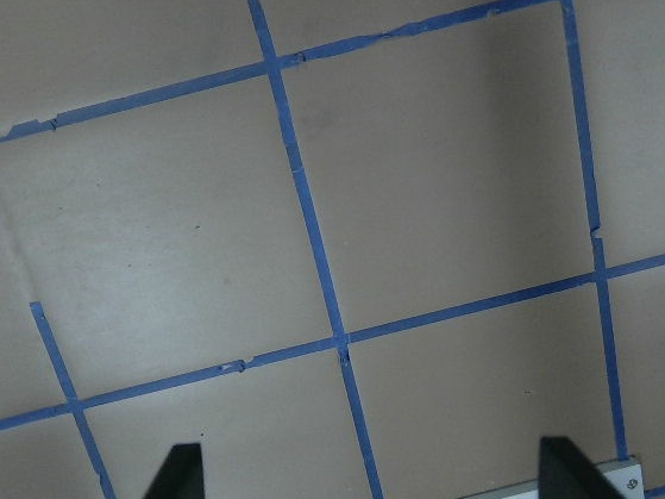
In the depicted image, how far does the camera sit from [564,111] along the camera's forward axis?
0.45 metres

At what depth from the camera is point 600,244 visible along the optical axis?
0.48 metres

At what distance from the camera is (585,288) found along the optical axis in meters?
0.49

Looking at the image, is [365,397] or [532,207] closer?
[532,207]

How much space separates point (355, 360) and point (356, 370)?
0.035ft

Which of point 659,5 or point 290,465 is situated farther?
point 290,465

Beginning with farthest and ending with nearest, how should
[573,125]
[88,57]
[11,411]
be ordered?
[11,411] → [573,125] → [88,57]

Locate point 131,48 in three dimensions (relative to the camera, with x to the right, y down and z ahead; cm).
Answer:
(-15.5, -15.6, 42.4)

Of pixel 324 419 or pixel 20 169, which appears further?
pixel 324 419

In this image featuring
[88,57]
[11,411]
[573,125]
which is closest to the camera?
[88,57]

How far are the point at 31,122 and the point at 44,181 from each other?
47mm

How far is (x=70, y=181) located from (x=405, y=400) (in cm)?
34.7

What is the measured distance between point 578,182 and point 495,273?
0.10 metres

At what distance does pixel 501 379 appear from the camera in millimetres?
508

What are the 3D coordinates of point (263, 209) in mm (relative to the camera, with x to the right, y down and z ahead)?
(-58, -34, 459)

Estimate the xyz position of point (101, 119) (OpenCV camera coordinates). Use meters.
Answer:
(-0.183, -0.103, 0.436)

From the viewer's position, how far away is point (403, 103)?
0.45 metres

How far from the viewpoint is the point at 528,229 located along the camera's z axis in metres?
0.48

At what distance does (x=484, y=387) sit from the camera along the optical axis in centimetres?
50.9

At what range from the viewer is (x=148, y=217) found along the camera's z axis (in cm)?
45.6

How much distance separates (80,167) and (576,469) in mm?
427

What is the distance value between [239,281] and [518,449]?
1.018ft

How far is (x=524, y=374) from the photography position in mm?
508
